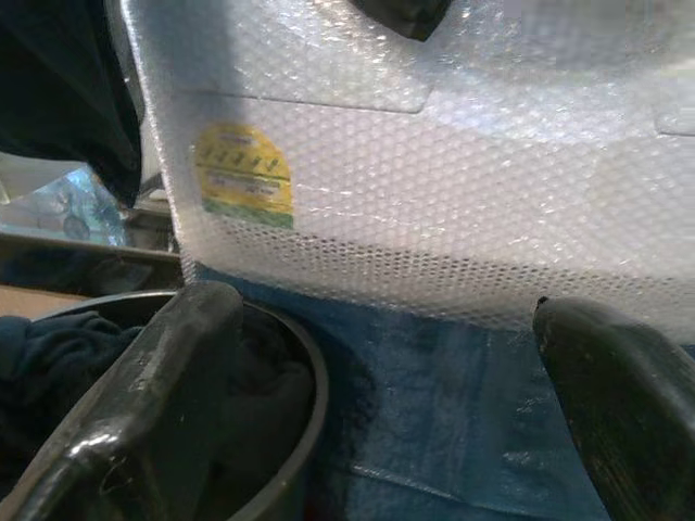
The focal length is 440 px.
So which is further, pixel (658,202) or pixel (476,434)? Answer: pixel (476,434)
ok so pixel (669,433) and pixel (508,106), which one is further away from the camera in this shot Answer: pixel (508,106)
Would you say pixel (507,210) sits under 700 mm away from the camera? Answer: Yes.
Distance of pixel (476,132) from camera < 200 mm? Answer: No.
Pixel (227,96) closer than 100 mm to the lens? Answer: No.
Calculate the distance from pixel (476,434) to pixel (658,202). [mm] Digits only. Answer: 262
